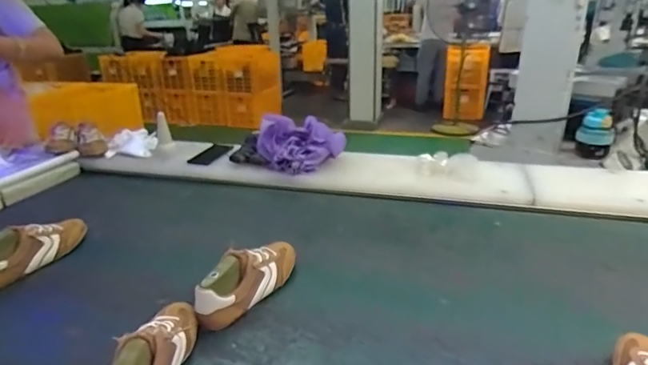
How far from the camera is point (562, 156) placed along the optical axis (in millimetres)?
1514

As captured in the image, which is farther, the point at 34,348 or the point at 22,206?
the point at 22,206

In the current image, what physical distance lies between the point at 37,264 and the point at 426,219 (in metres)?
0.870

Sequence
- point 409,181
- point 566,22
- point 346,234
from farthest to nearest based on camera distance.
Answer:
point 566,22, point 409,181, point 346,234

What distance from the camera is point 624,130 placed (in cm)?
164.3

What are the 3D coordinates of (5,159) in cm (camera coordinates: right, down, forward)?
(-93.8, -6.7, 132.1)

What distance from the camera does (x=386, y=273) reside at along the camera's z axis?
35.54 inches

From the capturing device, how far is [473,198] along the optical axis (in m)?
1.148

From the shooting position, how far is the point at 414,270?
36.28 inches

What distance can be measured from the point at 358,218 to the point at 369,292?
33.7 centimetres

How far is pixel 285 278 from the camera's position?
858 millimetres

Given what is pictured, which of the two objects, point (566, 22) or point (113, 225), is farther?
point (566, 22)

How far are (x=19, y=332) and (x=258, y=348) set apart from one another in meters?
0.455

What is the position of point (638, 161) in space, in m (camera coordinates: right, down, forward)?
(1.122, -0.076, 1.605)

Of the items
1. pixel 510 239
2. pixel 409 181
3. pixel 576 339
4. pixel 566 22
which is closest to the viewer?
pixel 576 339

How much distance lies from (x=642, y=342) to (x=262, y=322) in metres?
0.574

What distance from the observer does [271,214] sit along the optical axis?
3.851ft

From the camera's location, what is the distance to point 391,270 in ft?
2.991

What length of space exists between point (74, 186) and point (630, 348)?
133.7 cm

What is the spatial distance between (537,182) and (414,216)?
1.086 ft

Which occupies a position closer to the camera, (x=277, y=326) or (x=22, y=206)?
(x=277, y=326)

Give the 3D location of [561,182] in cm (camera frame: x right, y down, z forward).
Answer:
(60.2, 0.1, 113.9)

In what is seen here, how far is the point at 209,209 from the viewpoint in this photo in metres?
1.161
